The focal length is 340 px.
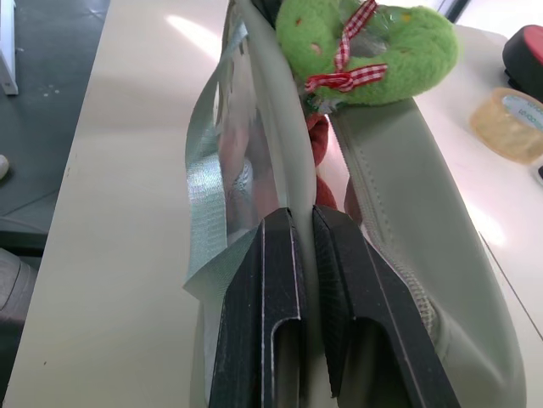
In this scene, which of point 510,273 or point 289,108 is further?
point 510,273

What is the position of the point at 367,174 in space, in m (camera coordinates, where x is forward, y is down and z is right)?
(0.125, -0.011, 0.038)

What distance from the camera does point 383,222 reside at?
11.5 cm

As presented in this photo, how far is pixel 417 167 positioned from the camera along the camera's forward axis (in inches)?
4.85

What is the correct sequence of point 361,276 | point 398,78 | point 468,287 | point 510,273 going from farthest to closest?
point 510,273, point 398,78, point 468,287, point 361,276

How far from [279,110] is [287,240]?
5.3 cm

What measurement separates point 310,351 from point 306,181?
45 mm

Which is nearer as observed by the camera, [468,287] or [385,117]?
[468,287]

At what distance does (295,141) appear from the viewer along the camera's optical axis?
102mm

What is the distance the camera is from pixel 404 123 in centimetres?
13.2

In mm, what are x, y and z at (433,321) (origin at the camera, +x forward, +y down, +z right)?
(88, 31, 44)

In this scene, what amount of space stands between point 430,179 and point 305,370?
0.282ft

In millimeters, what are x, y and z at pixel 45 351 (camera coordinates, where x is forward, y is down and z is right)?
(194, 87, -130)

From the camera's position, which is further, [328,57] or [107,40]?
[107,40]

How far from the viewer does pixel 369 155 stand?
12.9 cm

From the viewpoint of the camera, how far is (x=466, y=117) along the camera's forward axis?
0.499 metres

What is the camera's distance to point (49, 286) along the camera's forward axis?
21.5 centimetres

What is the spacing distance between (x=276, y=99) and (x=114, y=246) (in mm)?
183

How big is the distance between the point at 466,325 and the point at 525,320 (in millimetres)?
274

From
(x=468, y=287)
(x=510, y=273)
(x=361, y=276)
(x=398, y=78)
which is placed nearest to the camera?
(x=361, y=276)

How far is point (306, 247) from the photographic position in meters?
0.083

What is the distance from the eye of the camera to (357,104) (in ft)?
0.450

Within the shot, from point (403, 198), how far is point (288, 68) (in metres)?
0.062
